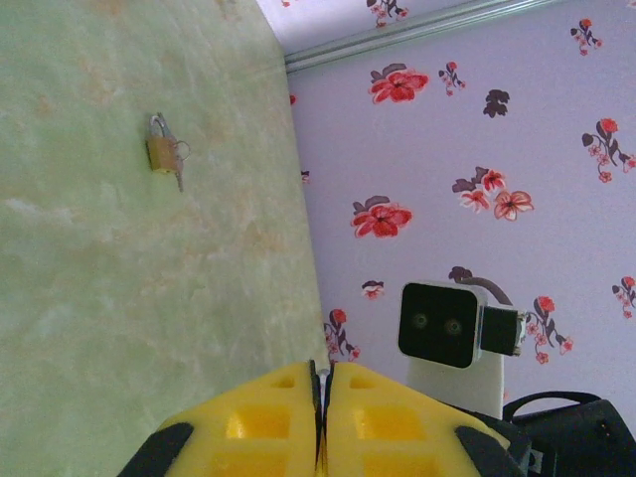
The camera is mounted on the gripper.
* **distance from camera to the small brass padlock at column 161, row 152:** 28.5 centimetres
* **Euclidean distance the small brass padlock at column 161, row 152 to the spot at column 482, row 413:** 26.6 centimetres
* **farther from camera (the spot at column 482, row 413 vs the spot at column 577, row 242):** The spot at column 577, row 242
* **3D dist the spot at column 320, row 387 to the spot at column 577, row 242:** 76.9 centimetres
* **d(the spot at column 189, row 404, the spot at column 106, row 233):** 13.5 centimetres
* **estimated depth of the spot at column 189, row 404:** 27.7 centimetres
